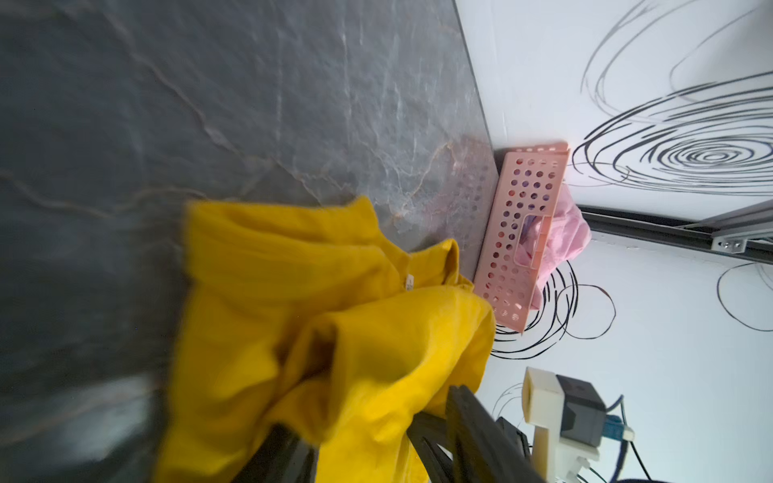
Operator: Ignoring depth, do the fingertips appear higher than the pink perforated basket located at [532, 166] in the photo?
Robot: No.
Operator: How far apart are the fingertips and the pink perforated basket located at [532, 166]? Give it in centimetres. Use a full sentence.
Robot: The separation between the fingertips and the pink perforated basket located at [532, 166] measures 38.7 centimetres.
